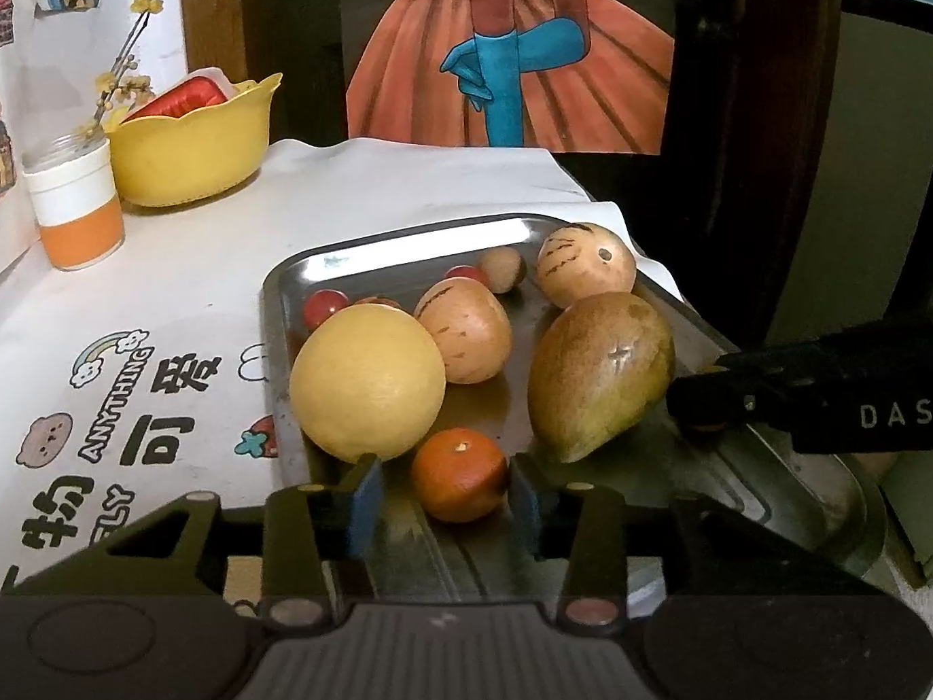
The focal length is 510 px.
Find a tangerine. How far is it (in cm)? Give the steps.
Location: (459, 473)
Opposite edges: (459, 427), (459, 523)
Apparent span = 523 - 427 = 96 px
Actual span ~ 3.2 cm
Depth = focal length * actual span / apparent span = 510 * 3.2 / 96 = 17.0 cm
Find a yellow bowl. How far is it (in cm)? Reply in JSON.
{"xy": [195, 144], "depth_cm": 37.5}
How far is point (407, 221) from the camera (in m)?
0.380
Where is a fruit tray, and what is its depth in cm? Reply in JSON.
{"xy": [398, 243], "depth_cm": 31.9}
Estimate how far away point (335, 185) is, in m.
0.453
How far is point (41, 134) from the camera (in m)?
0.311
